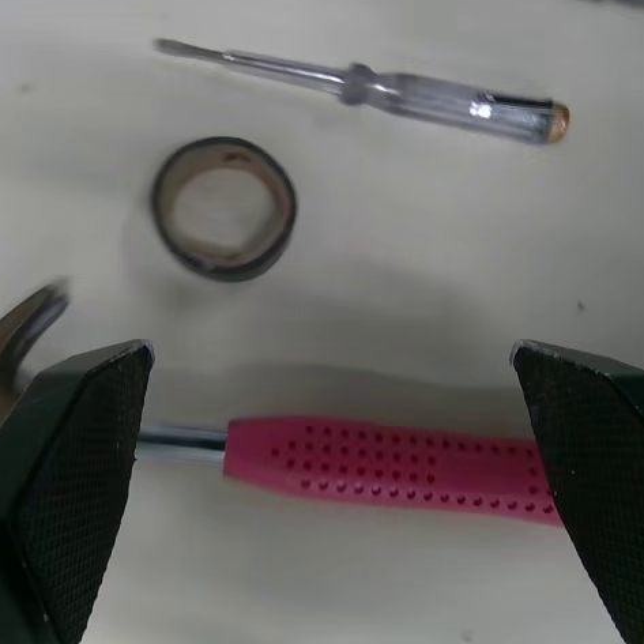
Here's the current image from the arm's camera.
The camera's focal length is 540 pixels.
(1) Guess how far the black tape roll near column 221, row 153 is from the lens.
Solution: 15.8 centimetres
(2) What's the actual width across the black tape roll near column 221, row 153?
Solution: 4.2 centimetres
